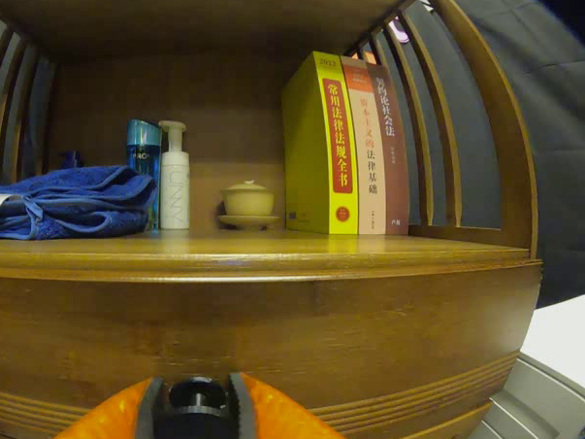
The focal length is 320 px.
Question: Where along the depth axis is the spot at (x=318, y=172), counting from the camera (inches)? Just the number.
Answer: 17

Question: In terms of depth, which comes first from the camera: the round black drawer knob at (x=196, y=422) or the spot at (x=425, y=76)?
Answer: round black drawer knob at (x=196, y=422)

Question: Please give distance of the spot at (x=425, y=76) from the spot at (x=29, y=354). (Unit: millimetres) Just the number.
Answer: 508

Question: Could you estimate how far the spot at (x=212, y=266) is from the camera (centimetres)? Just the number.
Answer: 14

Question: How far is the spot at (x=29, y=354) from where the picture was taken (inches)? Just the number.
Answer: 4

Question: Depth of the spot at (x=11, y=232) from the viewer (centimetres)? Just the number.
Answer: 21

